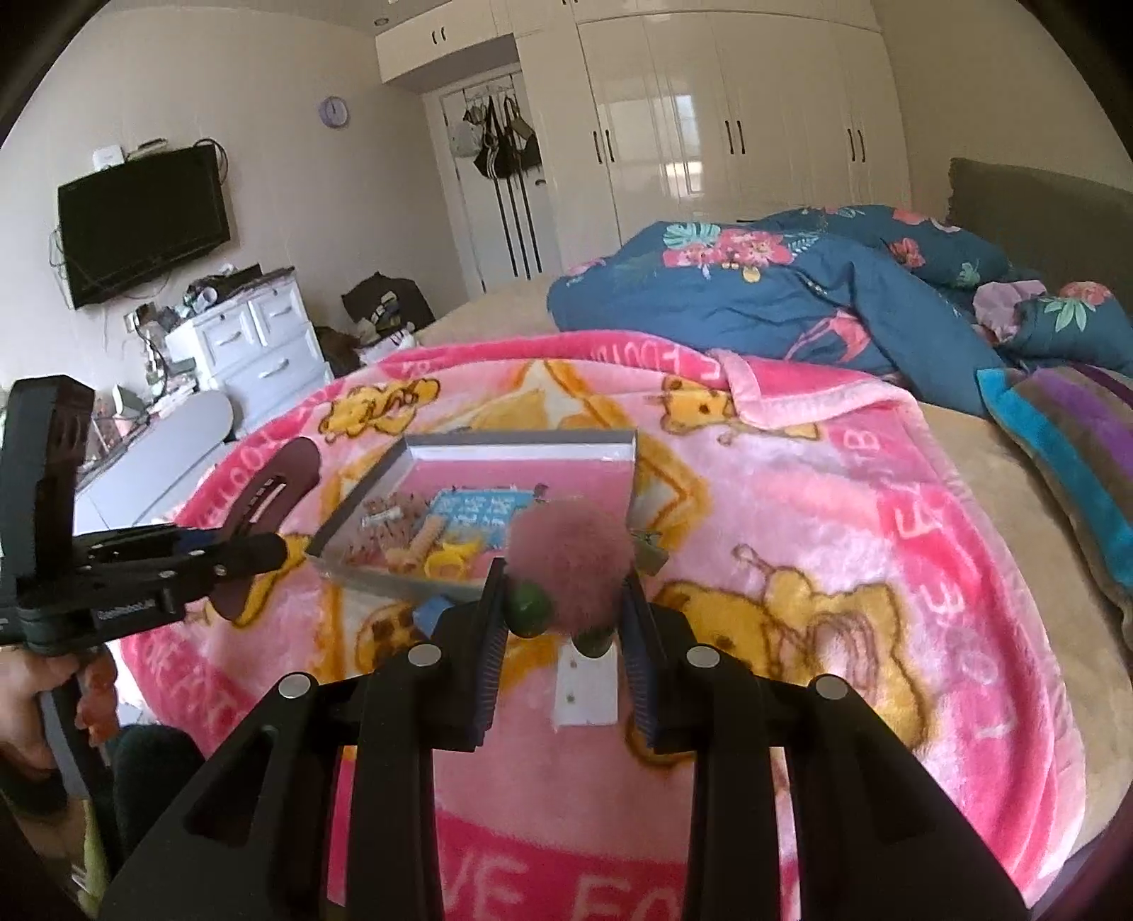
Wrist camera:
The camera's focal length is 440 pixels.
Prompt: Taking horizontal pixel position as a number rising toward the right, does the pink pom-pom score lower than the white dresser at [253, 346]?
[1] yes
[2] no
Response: [2] no

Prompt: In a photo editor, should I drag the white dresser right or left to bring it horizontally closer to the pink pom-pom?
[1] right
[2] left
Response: [1] right

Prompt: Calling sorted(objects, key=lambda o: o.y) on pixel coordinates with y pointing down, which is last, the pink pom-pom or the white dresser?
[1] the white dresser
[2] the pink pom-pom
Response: [2] the pink pom-pom

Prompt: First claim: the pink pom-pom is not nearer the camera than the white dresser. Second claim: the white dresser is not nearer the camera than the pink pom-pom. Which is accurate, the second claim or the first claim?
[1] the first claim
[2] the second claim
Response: [2] the second claim

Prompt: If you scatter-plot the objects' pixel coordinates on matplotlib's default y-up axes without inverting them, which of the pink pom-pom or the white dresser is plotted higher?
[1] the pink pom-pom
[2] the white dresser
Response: [1] the pink pom-pom

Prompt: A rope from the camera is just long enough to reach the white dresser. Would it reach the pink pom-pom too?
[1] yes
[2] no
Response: [1] yes

